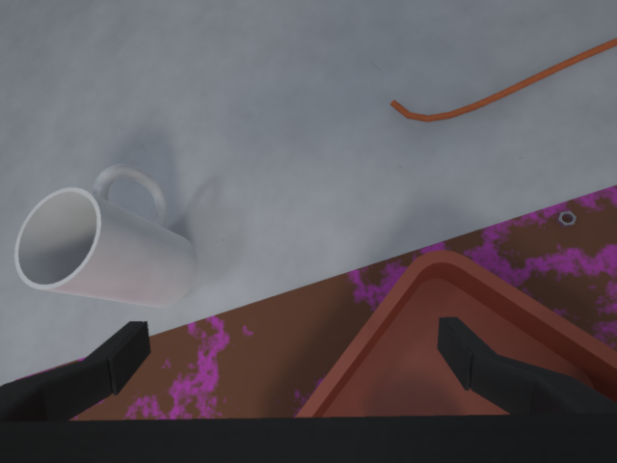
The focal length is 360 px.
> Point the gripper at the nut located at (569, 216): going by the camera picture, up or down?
The gripper should go up.
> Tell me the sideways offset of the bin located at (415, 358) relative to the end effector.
I'd say 8.0cm to the right.
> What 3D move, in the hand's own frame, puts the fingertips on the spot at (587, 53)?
Travel 22.3cm to the right, 14.3cm up and 17.7cm forward.
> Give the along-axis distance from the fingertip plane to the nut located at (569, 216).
Around 12.4cm forward.
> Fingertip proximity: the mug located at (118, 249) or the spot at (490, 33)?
My pick is the mug located at (118, 249).
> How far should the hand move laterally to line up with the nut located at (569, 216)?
About 18.8cm to the right, I think.
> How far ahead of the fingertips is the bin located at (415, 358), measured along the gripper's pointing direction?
Approximately 10.3cm.
